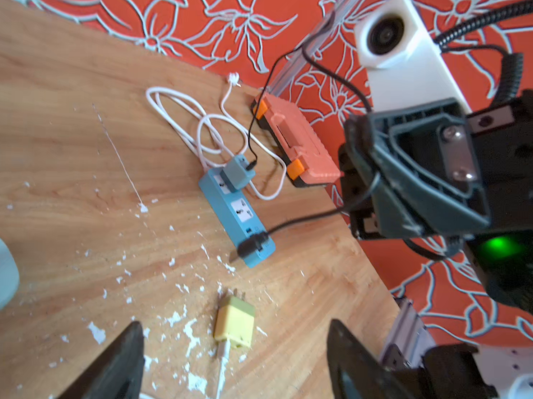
Determine the physical width of the yellow plug adapter near <233, 321>. In cm, please. Just the number.
4.5
